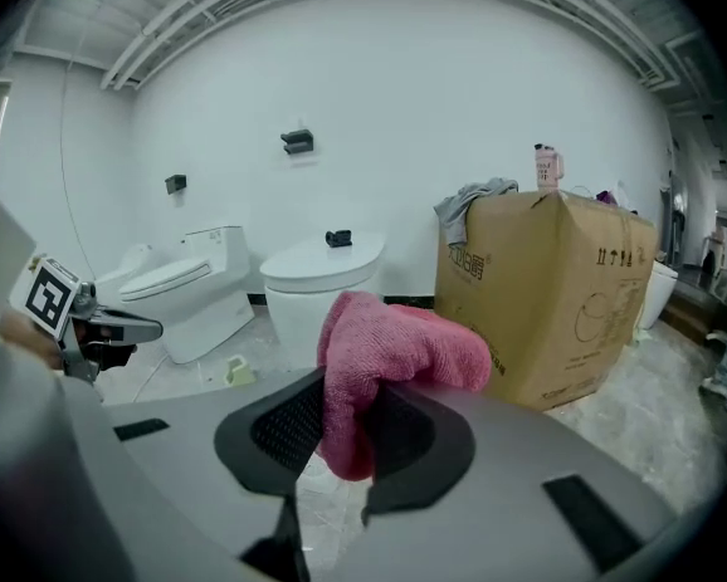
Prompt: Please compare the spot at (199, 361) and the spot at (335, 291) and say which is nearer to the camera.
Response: spot at (335, 291)

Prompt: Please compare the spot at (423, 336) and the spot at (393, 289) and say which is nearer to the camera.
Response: spot at (423, 336)

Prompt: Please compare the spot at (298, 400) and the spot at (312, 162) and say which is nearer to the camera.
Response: spot at (298, 400)

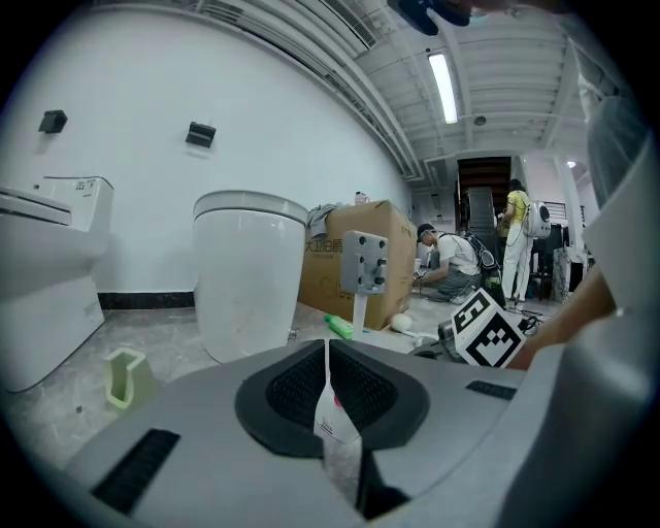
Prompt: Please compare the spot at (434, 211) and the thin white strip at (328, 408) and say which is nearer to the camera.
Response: thin white strip at (328, 408)

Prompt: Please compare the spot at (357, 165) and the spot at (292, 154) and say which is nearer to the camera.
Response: spot at (292, 154)

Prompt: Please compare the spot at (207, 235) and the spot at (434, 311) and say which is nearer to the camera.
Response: spot at (207, 235)

